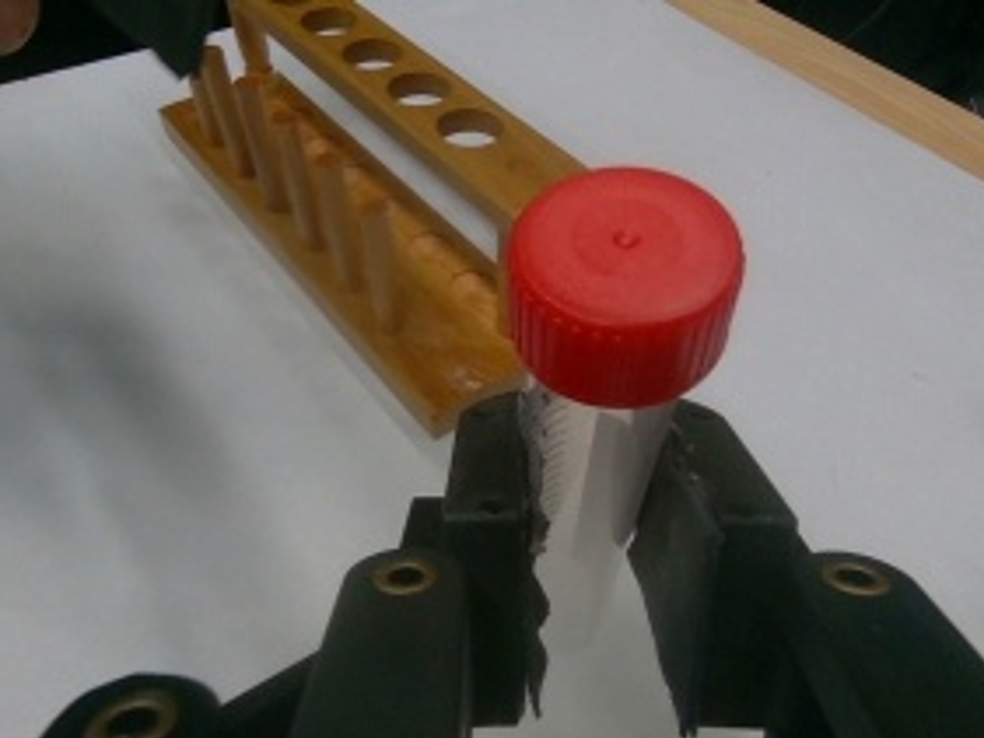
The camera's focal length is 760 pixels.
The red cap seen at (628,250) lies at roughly 55mm from the camera.
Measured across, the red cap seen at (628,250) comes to 16mm.
